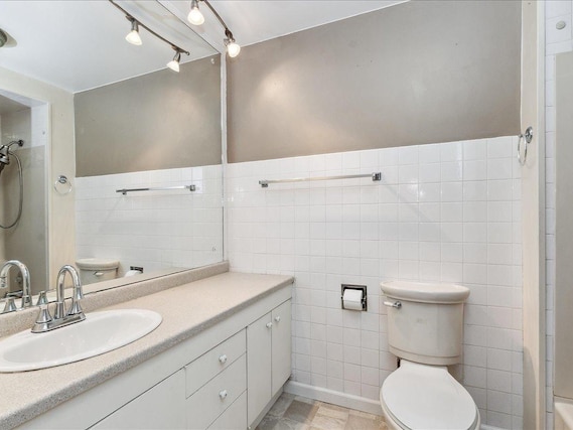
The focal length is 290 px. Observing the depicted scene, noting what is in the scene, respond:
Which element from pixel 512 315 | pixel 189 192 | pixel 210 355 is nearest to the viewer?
pixel 210 355

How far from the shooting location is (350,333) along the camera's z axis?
1784mm

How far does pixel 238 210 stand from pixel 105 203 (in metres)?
0.83

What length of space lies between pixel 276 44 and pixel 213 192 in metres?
1.14

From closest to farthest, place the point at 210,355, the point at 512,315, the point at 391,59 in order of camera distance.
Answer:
the point at 210,355 < the point at 512,315 < the point at 391,59

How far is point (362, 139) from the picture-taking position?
69.8 inches

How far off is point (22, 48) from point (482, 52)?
224 cm

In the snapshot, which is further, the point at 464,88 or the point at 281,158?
the point at 281,158

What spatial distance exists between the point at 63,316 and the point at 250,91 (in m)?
1.74

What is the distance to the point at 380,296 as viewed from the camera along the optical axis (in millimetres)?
1697

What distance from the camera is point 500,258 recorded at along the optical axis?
145cm

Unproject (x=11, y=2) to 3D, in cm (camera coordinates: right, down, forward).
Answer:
(-116, -90, 126)

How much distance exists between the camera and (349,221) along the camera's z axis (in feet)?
5.86

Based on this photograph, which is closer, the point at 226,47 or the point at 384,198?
the point at 384,198

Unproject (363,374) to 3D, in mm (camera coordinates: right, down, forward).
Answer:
(477, 987, 1758)

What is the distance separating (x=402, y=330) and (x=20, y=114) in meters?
2.06

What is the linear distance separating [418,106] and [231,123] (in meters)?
1.31

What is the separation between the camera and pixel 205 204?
2096 millimetres

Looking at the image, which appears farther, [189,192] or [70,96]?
[189,192]

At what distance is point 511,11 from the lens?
57.0 inches

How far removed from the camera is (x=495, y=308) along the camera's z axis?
1457 millimetres

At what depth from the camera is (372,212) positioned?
5.66ft

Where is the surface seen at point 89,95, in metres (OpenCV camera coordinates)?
(-1.03, -0.63, 1.54)
